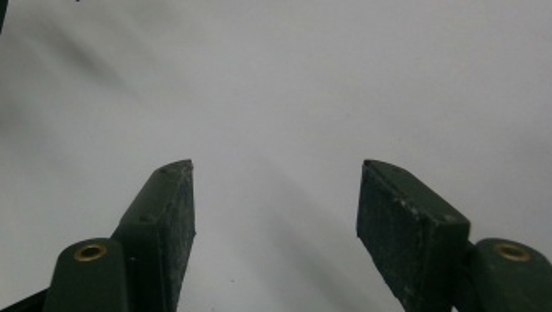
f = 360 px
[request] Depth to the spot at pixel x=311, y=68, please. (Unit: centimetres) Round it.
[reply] Around 20 centimeters
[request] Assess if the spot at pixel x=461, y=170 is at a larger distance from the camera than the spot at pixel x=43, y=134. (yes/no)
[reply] No
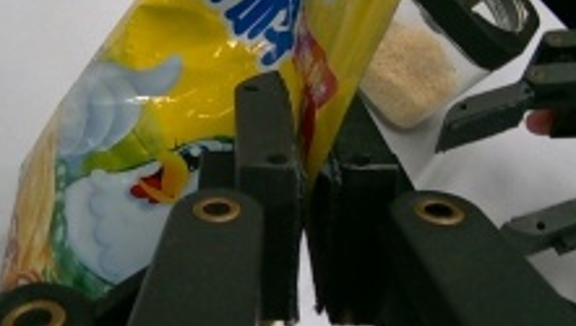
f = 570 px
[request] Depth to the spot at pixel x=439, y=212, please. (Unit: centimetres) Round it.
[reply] Around 8 centimeters
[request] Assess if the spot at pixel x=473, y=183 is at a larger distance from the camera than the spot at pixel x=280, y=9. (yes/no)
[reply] Yes
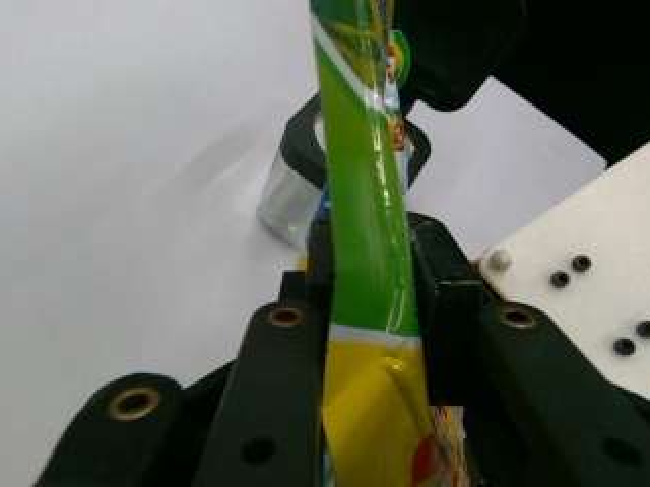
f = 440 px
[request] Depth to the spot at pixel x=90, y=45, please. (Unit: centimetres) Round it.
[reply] Around 32 centimeters
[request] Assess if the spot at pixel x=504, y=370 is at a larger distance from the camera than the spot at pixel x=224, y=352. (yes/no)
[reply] No
